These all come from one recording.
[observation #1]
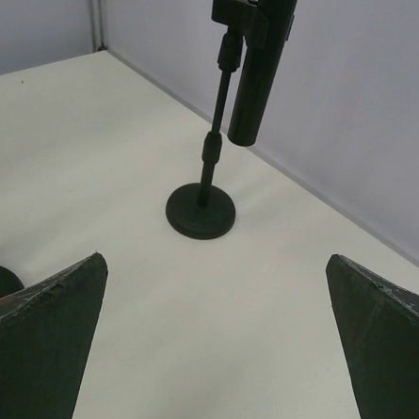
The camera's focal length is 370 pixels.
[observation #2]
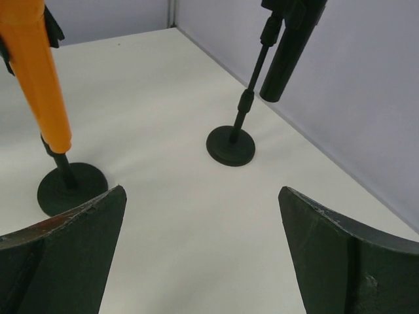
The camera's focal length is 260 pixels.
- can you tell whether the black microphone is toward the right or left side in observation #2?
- Right
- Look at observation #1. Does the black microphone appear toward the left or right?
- Right
